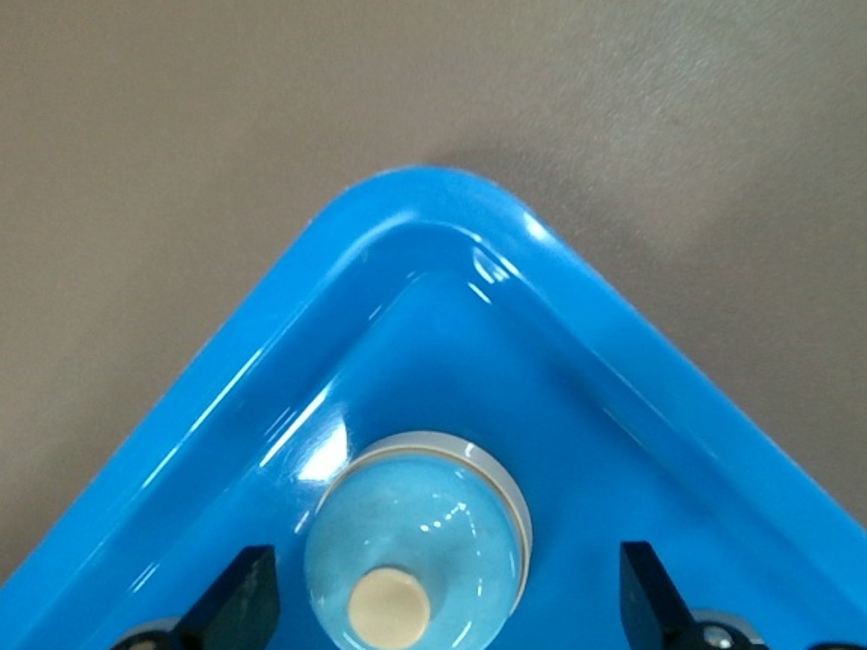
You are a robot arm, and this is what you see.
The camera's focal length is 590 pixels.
Where in the image can you see the blue bell? <416, 555>
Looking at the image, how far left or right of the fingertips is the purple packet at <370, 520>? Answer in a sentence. This photo doesn't show any purple packet.
